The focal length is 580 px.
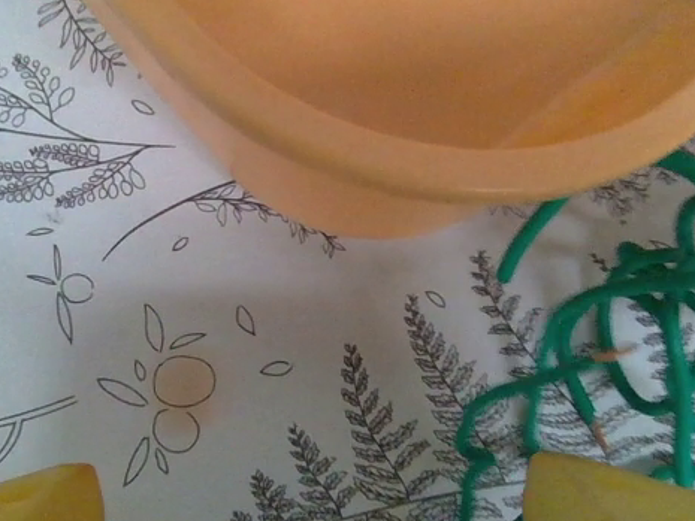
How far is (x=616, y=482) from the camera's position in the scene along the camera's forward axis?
8.1cm

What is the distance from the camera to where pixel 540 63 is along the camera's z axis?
0.488 ft

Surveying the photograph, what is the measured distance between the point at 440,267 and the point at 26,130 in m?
0.098

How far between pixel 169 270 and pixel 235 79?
6.8cm

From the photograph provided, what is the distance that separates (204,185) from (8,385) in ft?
0.192

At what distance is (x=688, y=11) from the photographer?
0.155 meters

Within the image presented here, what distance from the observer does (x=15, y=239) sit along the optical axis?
0.390 feet

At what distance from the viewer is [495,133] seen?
0.465 ft

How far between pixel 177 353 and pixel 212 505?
3.2cm

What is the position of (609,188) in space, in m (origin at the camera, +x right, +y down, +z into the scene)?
(0.064, -0.017, 0.148)

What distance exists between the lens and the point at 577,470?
0.276 ft

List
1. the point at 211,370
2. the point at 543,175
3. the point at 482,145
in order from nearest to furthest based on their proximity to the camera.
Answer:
the point at 543,175, the point at 211,370, the point at 482,145

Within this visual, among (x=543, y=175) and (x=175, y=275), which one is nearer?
(x=543, y=175)

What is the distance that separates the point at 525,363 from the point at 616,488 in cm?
5.5

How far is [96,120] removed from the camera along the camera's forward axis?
5.05 inches

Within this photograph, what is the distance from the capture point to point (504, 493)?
0.126 meters

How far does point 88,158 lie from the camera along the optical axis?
0.126m

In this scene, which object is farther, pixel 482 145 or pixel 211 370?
pixel 482 145

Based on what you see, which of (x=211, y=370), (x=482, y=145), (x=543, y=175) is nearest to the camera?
(x=543, y=175)

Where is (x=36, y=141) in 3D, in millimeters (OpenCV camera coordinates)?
(-69, -27, 125)

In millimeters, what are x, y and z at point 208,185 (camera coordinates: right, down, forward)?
(-31, -17, 129)

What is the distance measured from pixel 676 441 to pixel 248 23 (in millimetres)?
133
